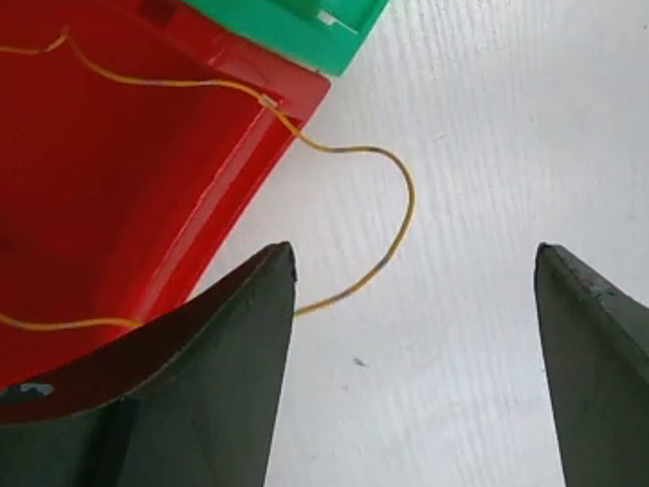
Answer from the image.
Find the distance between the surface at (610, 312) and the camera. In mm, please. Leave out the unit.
100
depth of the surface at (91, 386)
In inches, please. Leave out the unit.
3.2
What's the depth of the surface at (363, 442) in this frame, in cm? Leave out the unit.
32.5
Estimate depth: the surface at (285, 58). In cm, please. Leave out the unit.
19.4
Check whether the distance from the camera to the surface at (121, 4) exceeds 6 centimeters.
Yes
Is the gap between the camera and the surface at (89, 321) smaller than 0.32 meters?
Yes
